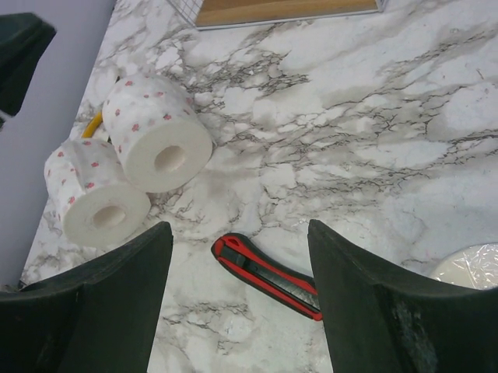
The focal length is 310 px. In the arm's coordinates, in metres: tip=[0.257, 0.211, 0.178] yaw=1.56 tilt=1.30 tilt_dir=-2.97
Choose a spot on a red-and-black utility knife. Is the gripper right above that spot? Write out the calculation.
Red-and-black utility knife: at (234, 250)
Going straight down, the gripper lands at: (343, 264)
Offset right in the image ≈ -0.107 m
Offset up in the image ≈ 0.021 m
Image right, in the arm's axes = (cos(yaw), sin(yaw)) = (cos(1.56), sin(1.56)) = (0.011, 1.000)
Image up, in the arm's axes = (-sin(yaw), cos(yaw)) = (-1.000, 0.011)
Move = offset right · image right + offset up · image up = -0.107 · (0.011, 1.000) + 0.021 · (-1.000, 0.011) = (-0.022, -0.107) m
New position = tip + move = (0.257, 0.211) + (-0.022, -0.107) = (0.235, 0.104) m
Distance to move = √((-0.022)² + (-0.107)²) = 0.109 m
Lined up (within 0.02 m)? 0.109 ≥ 0.02, so no
